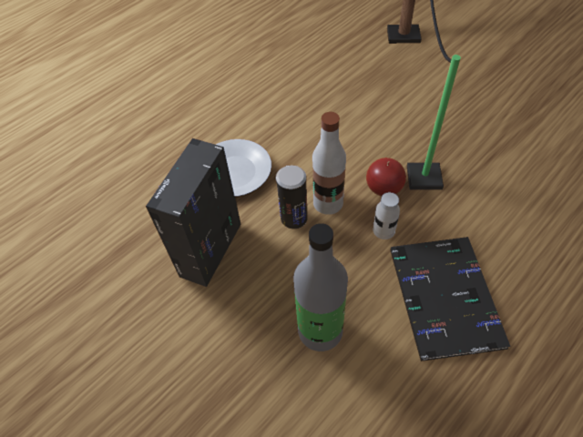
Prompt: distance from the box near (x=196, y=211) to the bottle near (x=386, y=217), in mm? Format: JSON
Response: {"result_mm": 338}

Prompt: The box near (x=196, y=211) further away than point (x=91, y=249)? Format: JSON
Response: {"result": false}

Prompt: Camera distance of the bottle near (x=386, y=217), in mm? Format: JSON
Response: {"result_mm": 905}

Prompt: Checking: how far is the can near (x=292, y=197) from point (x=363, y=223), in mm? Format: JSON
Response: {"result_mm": 170}

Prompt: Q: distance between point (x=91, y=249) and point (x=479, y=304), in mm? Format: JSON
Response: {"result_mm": 720}

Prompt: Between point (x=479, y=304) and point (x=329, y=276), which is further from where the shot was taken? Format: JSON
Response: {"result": "point (x=479, y=304)"}

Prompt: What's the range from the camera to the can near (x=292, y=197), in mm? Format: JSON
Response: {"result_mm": 896}

